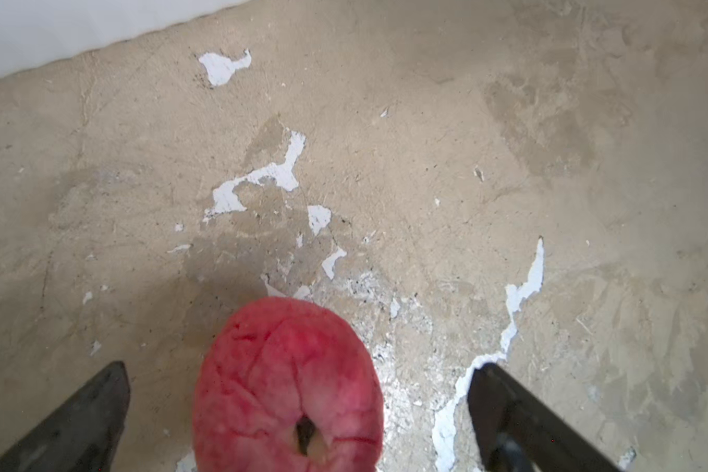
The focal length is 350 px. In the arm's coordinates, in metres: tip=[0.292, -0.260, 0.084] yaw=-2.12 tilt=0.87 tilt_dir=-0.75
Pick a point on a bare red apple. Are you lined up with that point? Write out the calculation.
Bare red apple: pixel (288, 404)
Where the gripper would land if it went straight down: (296, 381)
Gap right in the image ≈ -0.001 m
Gap up in the image ≈ -0.005 m
Image right, in the arm's axes = (cos(yaw), sin(yaw)) = (cos(-2.12), sin(-2.12)) = (-0.522, -0.853)
Image up, in the arm's axes = (-sin(yaw), cos(yaw)) = (0.853, -0.522)
Move = gap right * image right + gap up * image up = -0.001 * (-0.522, -0.853) + (-0.005) * (0.853, -0.522) = (-0.004, 0.003) m
Target = tip + move = (0.292, -0.260) + (-0.004, 0.003) = (0.288, -0.257) m
Distance to move = sqrt((-0.004)^2 + 0.003^2) = 0.005 m
Lined up (within 0.02 m)? 0.005 < 0.02, so yes
